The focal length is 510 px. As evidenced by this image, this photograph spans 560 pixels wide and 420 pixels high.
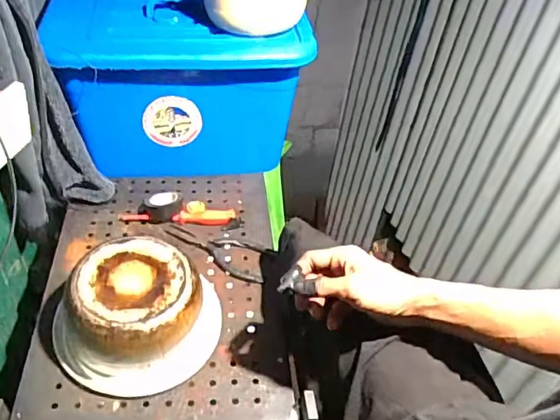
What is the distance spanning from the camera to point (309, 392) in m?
0.551

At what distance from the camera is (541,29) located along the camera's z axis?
117.8cm

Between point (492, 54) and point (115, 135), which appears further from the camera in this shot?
point (492, 54)

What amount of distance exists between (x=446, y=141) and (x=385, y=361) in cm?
125.7

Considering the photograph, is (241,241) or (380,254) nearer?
(241,241)

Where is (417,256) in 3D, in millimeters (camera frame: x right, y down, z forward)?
(448, 154, 1714)

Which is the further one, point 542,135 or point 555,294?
point 542,135

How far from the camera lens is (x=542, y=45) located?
46.08 inches

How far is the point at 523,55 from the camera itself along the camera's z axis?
1.224 meters

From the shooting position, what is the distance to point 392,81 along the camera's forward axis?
187.0cm

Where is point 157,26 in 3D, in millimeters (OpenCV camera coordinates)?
(-179, -266, 731)

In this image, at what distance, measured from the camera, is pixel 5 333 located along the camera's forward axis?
703 mm

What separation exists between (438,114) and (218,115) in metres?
1.068

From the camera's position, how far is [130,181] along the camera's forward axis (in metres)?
0.813

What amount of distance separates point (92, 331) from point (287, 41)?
47.8 cm

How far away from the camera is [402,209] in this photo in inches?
76.44

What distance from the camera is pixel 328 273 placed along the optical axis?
0.521 meters

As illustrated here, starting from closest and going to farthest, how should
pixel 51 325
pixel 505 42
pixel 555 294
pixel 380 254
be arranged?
pixel 555 294 → pixel 51 325 → pixel 505 42 → pixel 380 254

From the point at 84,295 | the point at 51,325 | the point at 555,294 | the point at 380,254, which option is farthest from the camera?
the point at 380,254

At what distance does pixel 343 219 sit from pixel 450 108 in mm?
818

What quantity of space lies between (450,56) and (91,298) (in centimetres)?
133.1

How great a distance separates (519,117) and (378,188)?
87.7 centimetres

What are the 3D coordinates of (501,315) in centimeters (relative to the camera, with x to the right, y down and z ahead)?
(18.9, 9.1, 45.4)
